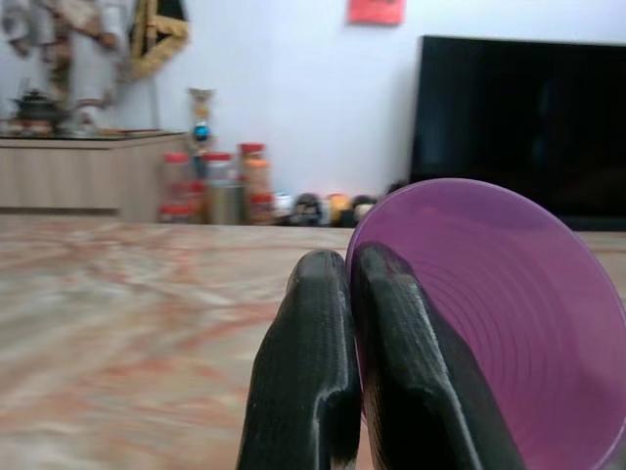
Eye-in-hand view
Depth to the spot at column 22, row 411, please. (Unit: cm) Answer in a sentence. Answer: The estimated depth of the spot at column 22, row 411 from the camera is 31.6 cm.
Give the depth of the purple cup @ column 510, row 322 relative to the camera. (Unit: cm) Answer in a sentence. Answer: The depth of the purple cup @ column 510, row 322 is 12.1 cm.
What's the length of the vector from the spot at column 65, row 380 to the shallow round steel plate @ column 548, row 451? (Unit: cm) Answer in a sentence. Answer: I can't find the shallow round steel plate in this picture.
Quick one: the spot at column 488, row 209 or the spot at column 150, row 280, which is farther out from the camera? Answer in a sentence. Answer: Between the spot at column 150, row 280 and the spot at column 488, row 209, the object deeper in the scene is the spot at column 150, row 280.
